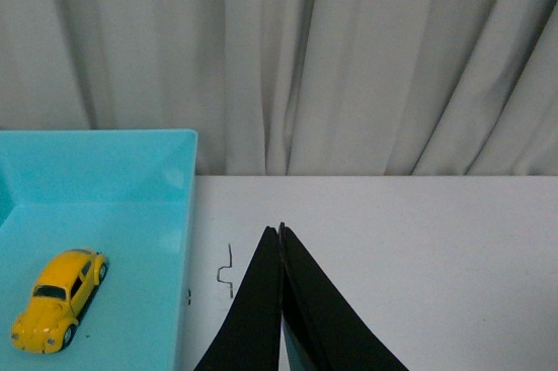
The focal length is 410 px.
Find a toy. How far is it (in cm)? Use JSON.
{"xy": [64, 287], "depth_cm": 34.1}
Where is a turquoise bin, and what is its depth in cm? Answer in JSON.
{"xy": [27, 196], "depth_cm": 49.4}
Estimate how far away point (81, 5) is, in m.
0.434
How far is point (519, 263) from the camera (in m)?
0.438
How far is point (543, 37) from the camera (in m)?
0.439
